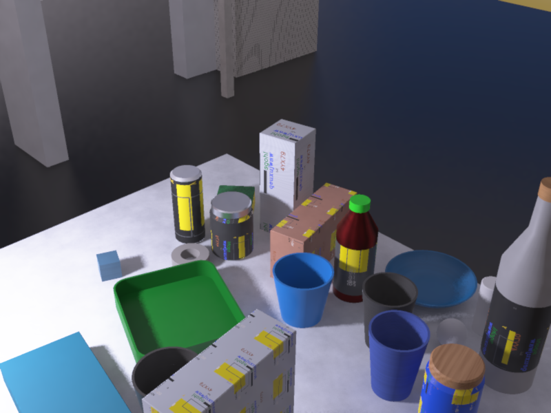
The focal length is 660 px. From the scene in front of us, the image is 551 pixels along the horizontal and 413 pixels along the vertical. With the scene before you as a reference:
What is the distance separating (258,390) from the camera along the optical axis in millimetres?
652

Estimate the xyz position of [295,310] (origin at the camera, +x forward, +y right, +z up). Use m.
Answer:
(0.960, 0.028, -0.150)

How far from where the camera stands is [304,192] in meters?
1.154

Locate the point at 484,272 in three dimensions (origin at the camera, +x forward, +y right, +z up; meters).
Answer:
(2.300, 0.724, -0.228)

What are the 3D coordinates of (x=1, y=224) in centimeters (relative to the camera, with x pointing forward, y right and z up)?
(252.4, -104.1, -6.9)

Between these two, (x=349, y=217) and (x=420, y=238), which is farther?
(x=420, y=238)

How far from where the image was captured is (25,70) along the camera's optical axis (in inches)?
105.49

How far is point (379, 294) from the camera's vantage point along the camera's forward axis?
0.954 metres

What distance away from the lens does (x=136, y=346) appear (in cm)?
94.5

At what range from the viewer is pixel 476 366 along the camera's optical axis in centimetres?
76.9

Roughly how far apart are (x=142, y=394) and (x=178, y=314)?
0.884 ft

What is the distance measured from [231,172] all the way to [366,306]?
1.843 feet

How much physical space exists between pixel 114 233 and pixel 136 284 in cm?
18.0

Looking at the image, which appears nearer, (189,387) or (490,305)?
(189,387)

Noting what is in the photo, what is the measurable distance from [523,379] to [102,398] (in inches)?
21.27

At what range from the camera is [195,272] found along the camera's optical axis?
1076 mm

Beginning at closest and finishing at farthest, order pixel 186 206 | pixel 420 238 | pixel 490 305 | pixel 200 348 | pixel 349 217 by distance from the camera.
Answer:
pixel 490 305 < pixel 200 348 < pixel 349 217 < pixel 186 206 < pixel 420 238

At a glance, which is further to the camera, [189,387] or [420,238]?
[420,238]

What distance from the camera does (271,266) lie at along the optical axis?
3.524ft

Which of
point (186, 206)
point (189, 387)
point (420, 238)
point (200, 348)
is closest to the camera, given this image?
point (189, 387)

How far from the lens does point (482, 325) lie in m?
0.963

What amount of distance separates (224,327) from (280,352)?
33.1 cm

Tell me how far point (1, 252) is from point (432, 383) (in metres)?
0.759
